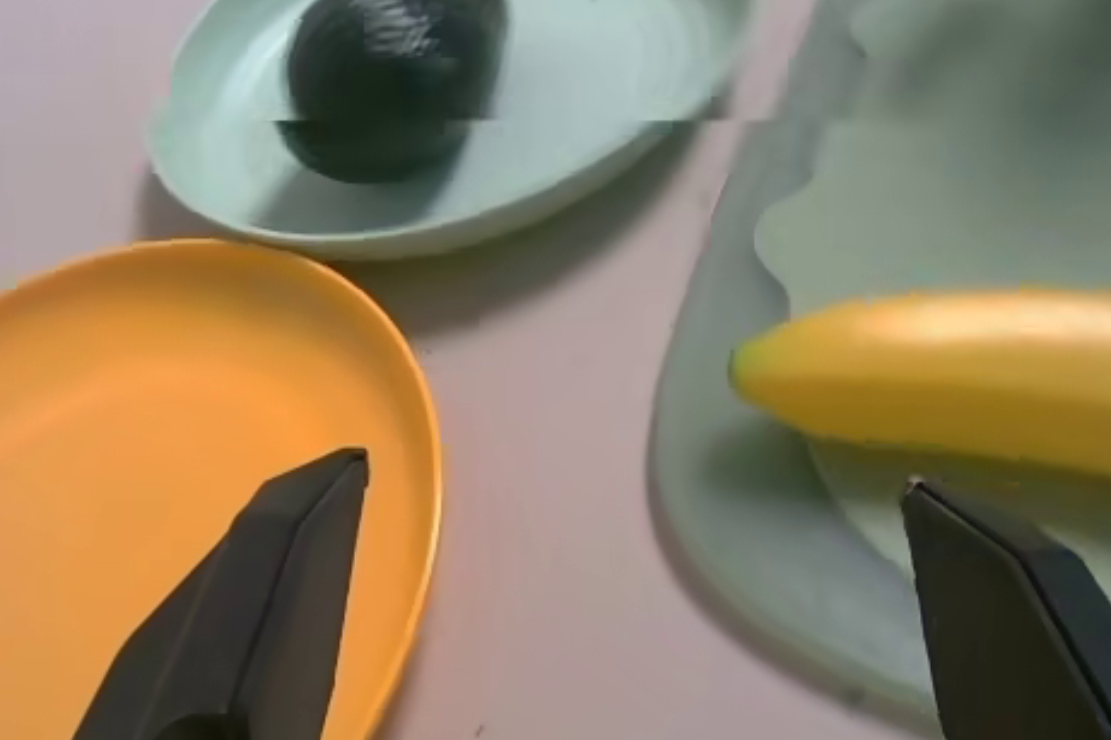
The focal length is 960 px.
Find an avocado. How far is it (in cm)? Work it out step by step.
Position in the image: (398, 47)
Edges: (287, 57), (490, 86)
Apparent span = sqrt((490 - 287)**2 + (86 - 57)**2) = 205 px
Real span ~ 5.8 cm
Depth = focal length * real span / apparent span = 960 * 5.8 / 205 = 27.2 cm
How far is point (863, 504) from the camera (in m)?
0.204
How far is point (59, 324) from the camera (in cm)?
27.8
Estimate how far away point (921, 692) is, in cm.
18.1
